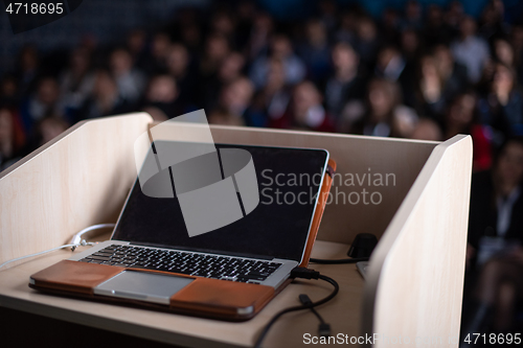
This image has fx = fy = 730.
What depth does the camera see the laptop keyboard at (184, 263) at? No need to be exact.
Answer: about 98 centimetres
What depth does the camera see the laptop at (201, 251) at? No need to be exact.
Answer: about 103 centimetres
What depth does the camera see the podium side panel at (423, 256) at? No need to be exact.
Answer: about 85 centimetres
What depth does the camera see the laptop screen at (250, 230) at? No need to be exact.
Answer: about 103 centimetres
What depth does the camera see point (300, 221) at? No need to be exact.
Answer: about 102 centimetres
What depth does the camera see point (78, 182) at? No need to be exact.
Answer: about 112 centimetres
